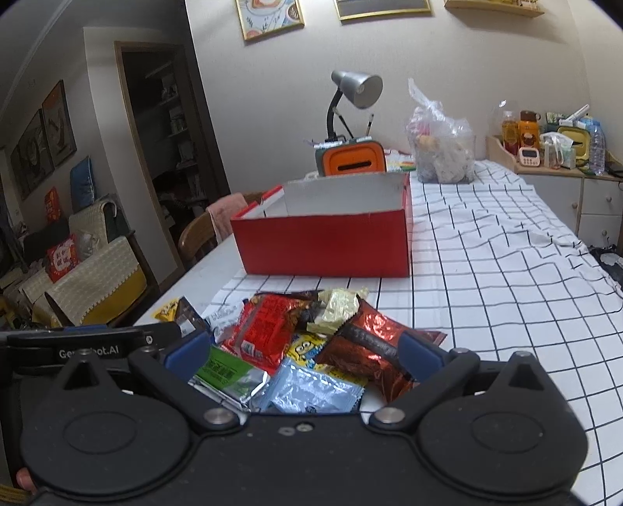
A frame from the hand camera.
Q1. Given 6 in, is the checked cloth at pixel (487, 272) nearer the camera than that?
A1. no

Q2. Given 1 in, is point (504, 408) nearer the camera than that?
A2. no

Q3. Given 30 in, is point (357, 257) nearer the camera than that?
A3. yes

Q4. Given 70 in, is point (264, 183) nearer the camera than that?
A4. yes

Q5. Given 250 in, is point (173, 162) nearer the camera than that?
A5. yes

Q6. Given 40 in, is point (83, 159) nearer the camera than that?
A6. no

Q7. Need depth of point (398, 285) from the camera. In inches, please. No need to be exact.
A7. roughly 16 in

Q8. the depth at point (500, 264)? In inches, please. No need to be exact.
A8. roughly 15 in

